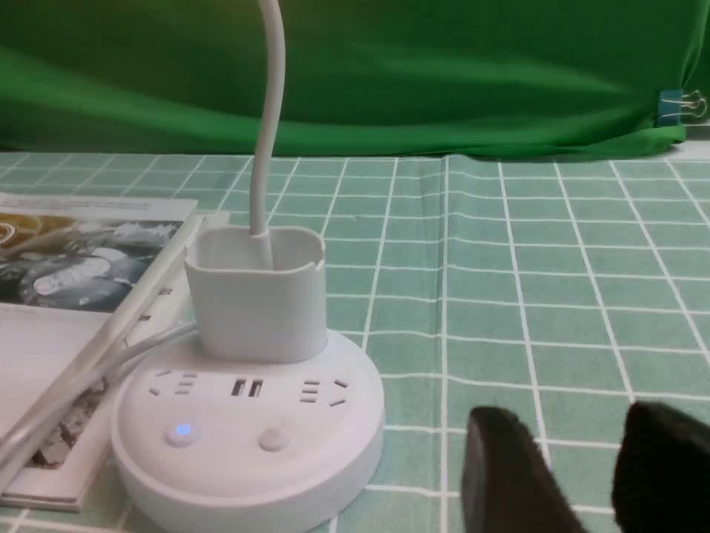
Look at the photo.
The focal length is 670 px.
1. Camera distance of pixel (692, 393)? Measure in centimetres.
37.5 centimetres.
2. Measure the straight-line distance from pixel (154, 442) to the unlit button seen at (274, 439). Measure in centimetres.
5.6 centimetres.
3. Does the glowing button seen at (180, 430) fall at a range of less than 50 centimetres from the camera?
Yes.
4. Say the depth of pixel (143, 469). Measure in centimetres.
29.3 centimetres.
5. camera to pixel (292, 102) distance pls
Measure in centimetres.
65.7 centimetres.
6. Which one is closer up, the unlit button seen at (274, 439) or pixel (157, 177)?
The unlit button seen at (274, 439).
